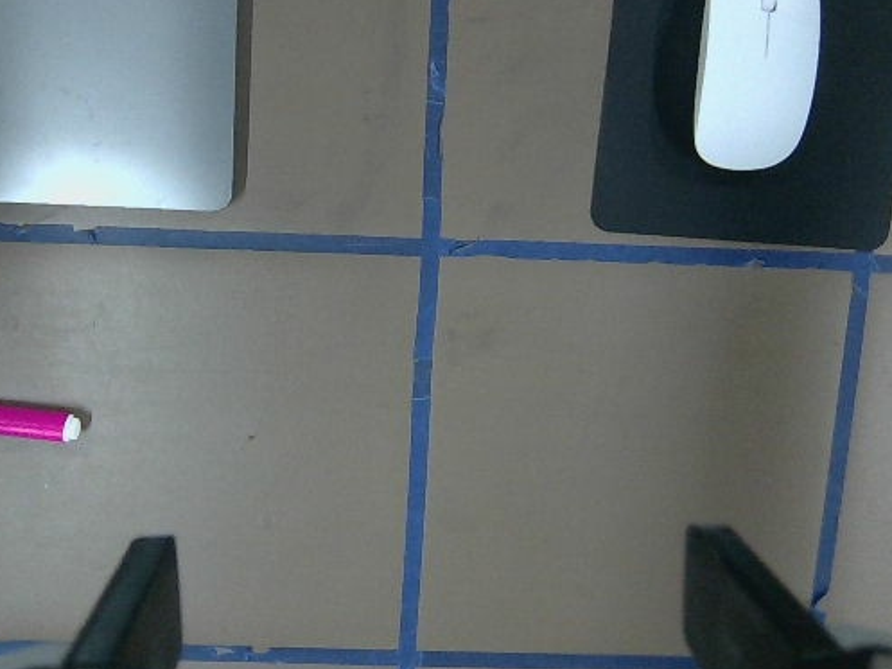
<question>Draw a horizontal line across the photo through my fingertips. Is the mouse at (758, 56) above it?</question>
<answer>yes</answer>
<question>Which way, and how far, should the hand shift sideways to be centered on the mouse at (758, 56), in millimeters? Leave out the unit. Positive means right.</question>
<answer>+182</answer>
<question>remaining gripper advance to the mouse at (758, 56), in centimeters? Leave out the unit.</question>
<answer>26.8</answer>
